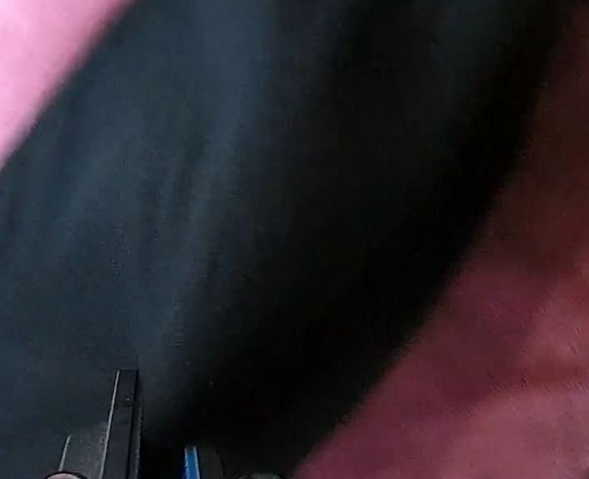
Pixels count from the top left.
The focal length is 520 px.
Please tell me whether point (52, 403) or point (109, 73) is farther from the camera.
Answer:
Point (109, 73)
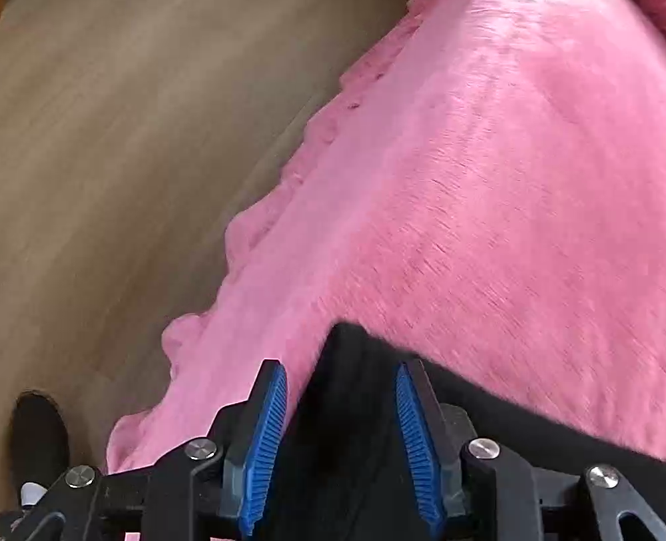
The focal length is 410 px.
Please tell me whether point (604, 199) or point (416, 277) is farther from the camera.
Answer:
Point (604, 199)
